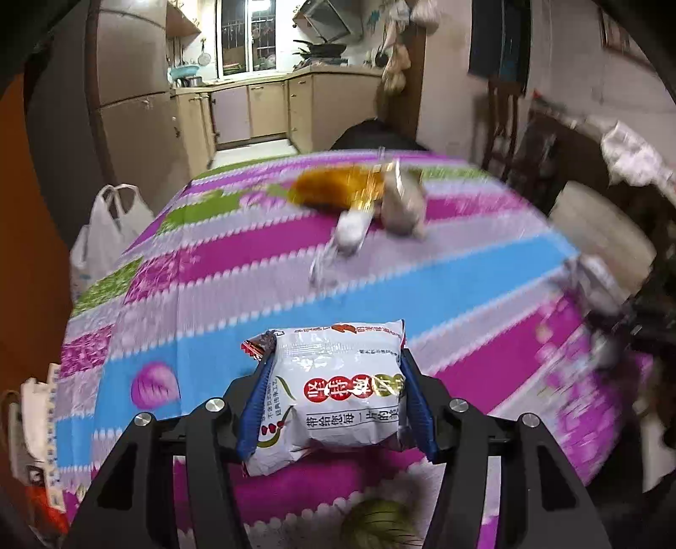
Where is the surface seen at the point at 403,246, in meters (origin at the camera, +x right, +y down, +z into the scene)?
(0.065, -0.041, 0.248)

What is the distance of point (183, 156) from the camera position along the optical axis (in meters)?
1.27

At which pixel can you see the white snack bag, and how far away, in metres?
[338,393], 0.093 metres

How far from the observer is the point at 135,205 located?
509 millimetres

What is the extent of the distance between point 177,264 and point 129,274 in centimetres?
17.0

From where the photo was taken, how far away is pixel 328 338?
0.388 ft

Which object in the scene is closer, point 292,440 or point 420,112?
point 292,440

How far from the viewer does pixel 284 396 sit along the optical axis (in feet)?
0.31

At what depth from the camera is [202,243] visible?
0.25 meters

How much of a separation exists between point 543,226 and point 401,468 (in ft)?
1.33

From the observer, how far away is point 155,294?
19.7 centimetres

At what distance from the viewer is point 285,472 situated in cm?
11.1

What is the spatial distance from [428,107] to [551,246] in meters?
1.39

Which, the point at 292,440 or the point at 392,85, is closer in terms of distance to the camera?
the point at 292,440

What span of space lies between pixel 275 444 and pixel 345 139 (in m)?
1.51

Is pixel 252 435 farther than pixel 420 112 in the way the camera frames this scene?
No

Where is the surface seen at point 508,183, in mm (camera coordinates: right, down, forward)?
(1280, -779, 1515)

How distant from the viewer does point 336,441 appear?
0.283 feet
